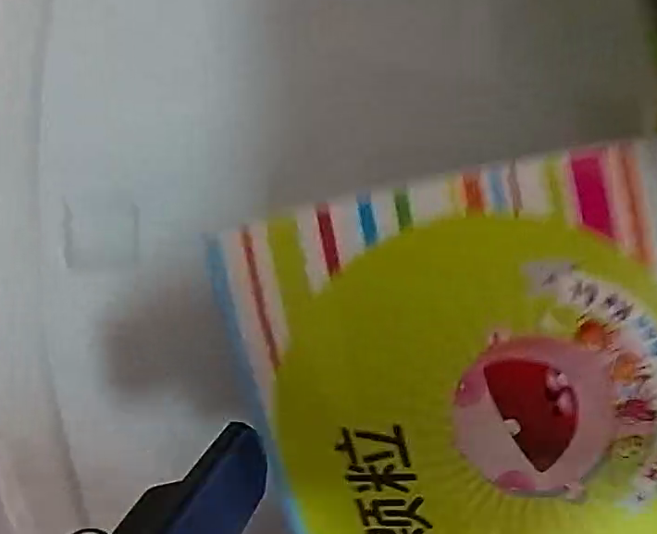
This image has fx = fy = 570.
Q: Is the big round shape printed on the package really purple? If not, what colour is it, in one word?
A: Yellow-green
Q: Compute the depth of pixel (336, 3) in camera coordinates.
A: Around 11.7 centimeters
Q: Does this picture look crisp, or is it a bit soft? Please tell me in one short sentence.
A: It looks a bit soft and blurry.
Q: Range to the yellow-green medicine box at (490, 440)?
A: Around 8.6 centimeters
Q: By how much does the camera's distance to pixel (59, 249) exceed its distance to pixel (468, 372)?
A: Around 5.7 centimeters
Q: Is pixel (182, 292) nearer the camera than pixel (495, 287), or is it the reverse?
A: Pixel (495, 287)
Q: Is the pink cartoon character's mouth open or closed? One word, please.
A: Open
